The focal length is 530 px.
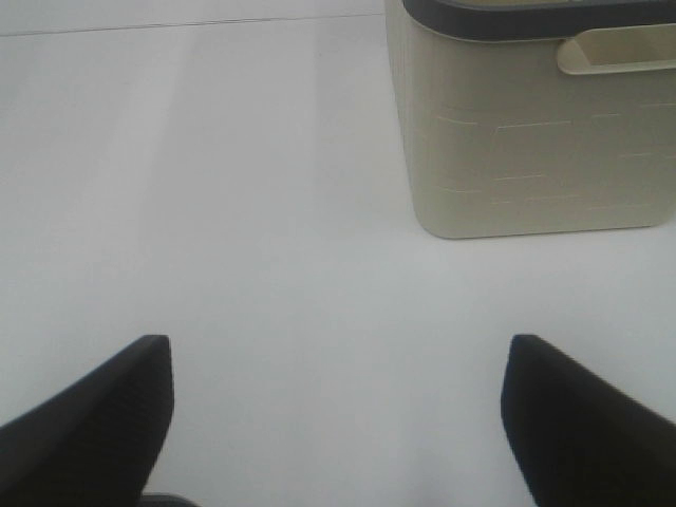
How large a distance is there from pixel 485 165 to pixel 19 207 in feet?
1.279

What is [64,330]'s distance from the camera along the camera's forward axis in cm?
38.4

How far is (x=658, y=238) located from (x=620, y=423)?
393 mm

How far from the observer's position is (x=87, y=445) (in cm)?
8.2

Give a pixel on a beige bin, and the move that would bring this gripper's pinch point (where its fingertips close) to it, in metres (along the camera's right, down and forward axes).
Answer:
(528, 138), offset (0.120, -0.092, 0.216)

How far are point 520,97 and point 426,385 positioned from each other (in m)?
0.188

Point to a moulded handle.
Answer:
(623,50)

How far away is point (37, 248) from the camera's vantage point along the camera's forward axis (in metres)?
0.432

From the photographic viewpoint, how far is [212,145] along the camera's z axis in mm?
504

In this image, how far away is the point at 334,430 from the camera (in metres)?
0.331

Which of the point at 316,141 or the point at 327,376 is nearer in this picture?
the point at 327,376

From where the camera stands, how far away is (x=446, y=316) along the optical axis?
0.379 meters

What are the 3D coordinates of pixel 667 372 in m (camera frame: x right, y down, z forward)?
(0.213, 0.089, 0.346)

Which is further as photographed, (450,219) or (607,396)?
(450,219)

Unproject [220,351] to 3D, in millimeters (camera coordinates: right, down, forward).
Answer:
(-82, 81, 369)

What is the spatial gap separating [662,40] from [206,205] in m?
0.344

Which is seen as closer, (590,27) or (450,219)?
(590,27)

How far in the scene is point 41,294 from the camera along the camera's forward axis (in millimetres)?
405

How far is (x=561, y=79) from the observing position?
0.982 ft
